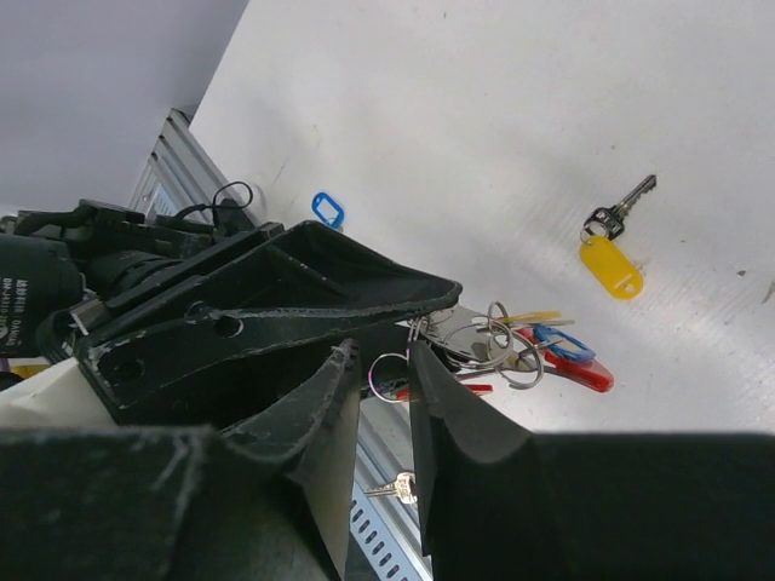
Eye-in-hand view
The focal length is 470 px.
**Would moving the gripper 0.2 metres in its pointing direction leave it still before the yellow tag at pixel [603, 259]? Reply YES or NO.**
NO

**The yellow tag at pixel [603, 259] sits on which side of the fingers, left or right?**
Right

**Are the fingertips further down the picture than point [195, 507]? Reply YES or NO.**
NO

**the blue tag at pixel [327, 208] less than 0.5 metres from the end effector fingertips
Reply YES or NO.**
YES

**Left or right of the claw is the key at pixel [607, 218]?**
Right

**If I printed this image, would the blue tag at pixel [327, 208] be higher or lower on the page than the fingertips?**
Higher

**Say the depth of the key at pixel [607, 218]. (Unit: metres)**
About 0.310 metres

